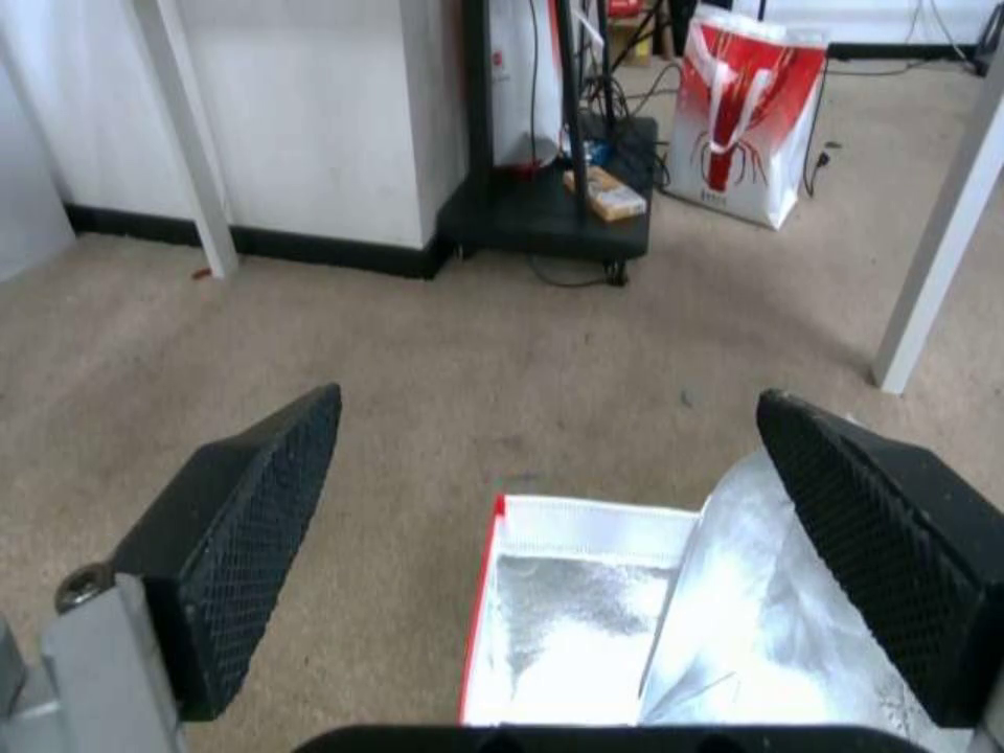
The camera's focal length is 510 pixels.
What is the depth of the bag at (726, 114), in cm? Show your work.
Physical span ≈ 28.6 cm
Opposite edges: (677, 104), (809, 131)
Span in the image = √((809 - 677)² + (131 - 104)²) = 135 px
Depth = focal length · physical span / span in the image = 510 · 28.6 / 135 = 108.0 cm
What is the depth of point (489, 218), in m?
1.014
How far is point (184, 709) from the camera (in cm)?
7.3
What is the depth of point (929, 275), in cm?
67.1
